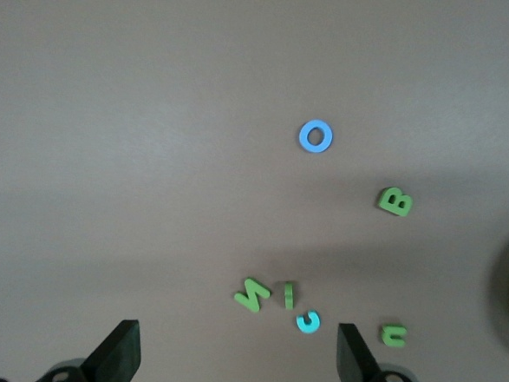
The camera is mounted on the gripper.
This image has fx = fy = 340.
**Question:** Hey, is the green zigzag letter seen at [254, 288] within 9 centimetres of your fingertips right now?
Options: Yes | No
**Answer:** No

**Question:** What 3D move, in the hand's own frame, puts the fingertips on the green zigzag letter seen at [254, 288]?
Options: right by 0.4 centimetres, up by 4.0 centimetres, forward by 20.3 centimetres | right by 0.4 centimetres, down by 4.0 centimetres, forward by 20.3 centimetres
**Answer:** right by 0.4 centimetres, down by 4.0 centimetres, forward by 20.3 centimetres

